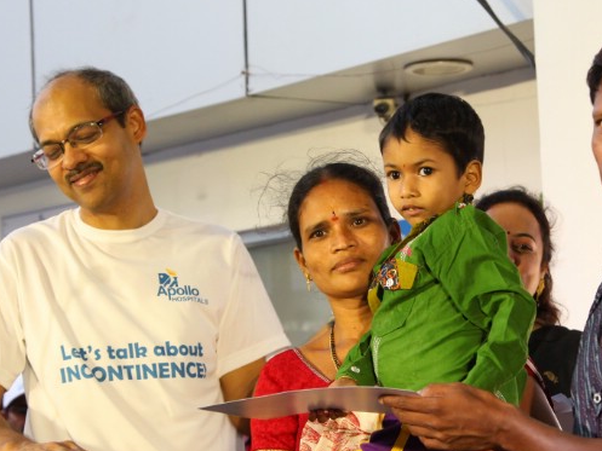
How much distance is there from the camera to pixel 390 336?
7.67ft

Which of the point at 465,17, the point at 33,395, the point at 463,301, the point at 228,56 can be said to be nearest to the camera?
the point at 463,301

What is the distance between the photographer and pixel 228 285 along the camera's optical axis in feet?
9.24

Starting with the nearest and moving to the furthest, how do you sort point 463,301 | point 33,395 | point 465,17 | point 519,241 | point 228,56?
point 463,301 < point 33,395 < point 519,241 < point 465,17 < point 228,56

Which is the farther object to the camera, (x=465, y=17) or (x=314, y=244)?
(x=465, y=17)

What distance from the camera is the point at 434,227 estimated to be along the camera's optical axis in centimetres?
242

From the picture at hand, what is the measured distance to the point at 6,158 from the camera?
625 cm

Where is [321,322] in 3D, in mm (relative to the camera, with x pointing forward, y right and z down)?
(5747, 94, 439)

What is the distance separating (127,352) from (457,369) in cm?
77

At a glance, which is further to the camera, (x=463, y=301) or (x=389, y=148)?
(x=389, y=148)

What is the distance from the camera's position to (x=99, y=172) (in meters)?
2.73

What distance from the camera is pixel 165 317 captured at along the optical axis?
2.71 metres

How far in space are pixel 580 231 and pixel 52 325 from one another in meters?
1.34

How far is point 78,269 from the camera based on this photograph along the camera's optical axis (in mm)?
2739

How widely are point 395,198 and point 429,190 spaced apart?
0.30ft

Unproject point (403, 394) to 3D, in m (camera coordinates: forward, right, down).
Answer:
(1.70, 0.14, 0.23)

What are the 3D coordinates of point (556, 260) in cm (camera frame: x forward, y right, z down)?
(327, 66, 9)

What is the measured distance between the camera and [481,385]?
210 cm

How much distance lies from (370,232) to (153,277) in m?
0.48

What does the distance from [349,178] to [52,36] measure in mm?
3568

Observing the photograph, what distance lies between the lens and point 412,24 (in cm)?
445

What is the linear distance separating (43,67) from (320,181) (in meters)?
3.54

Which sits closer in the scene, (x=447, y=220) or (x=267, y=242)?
(x=447, y=220)
